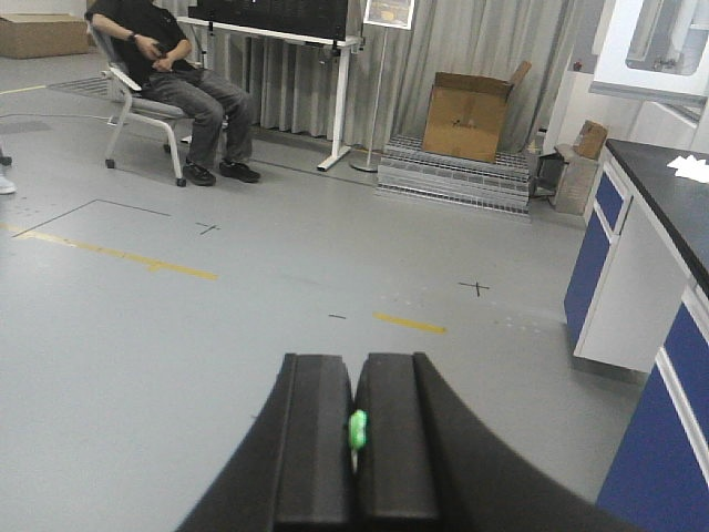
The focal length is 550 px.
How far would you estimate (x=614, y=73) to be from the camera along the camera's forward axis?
6.356ft

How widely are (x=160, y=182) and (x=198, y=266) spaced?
1.07 meters

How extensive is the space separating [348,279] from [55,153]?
2.22 metres

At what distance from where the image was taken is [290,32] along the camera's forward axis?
139.01 inches

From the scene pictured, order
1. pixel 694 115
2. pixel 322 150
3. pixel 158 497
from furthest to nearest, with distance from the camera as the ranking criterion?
pixel 322 150 → pixel 694 115 → pixel 158 497

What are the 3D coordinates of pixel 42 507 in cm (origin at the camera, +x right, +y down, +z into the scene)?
(-69.1, 58.0, 122.8)

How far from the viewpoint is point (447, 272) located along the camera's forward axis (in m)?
2.58

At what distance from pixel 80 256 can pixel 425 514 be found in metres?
2.48

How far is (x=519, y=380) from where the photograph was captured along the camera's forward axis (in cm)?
187.3

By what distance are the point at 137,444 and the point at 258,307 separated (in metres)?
0.75

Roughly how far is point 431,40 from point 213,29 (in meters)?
1.54

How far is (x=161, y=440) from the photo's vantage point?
1.44m

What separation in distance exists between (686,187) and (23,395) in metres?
1.89

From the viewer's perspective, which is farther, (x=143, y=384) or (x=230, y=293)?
(x=230, y=293)

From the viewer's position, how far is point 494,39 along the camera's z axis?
3915mm

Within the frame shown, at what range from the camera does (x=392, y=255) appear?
8.746 feet

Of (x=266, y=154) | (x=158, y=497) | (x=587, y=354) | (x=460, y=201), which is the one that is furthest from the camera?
(x=266, y=154)

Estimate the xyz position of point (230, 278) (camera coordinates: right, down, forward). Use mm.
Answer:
(-504, 130, 2260)

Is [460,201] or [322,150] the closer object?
[460,201]

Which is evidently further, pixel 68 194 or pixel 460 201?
pixel 460 201

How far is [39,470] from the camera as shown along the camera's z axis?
1317 mm

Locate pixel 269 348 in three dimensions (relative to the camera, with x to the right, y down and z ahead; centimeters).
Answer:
(-28.4, 34.5, 186.3)

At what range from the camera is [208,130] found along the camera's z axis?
10.032ft
